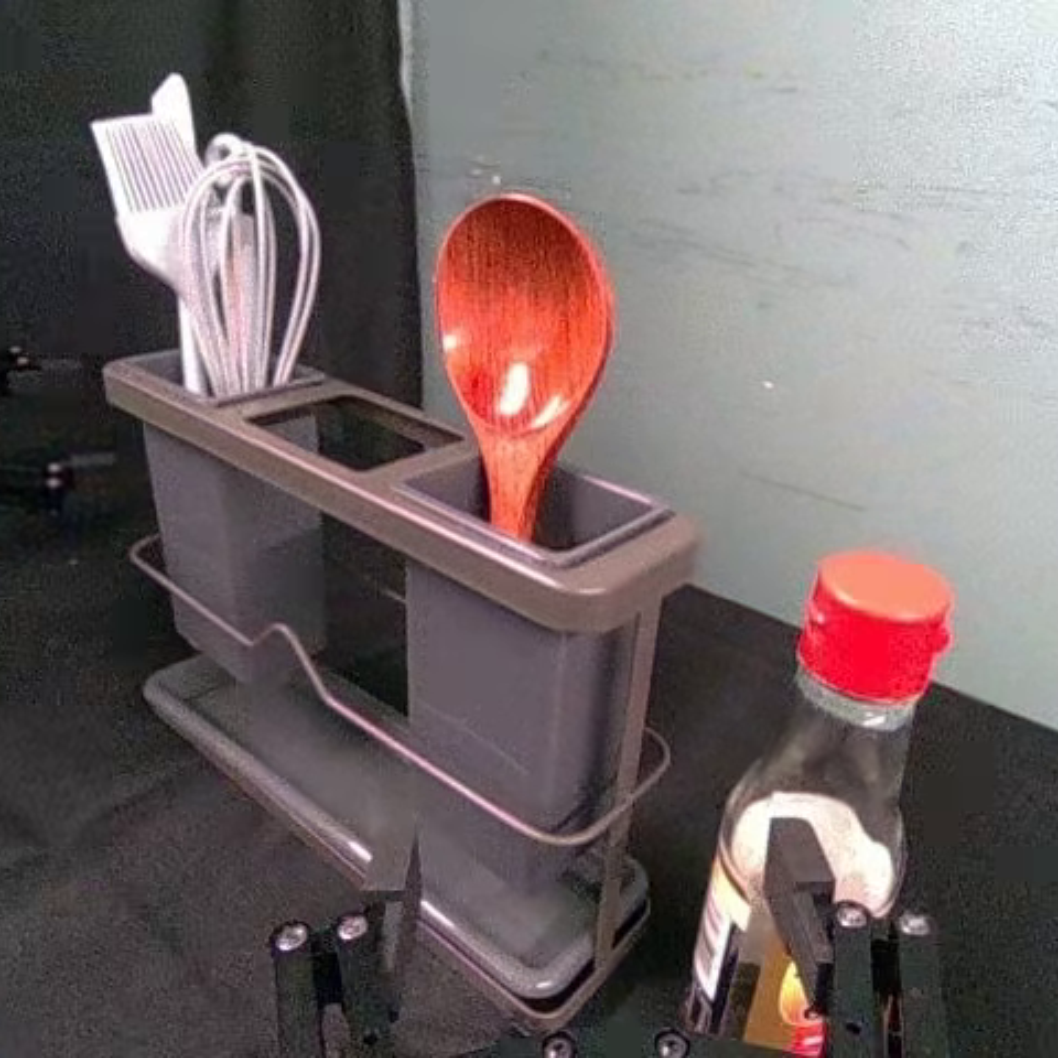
breadth of the red cap: 3.0cm
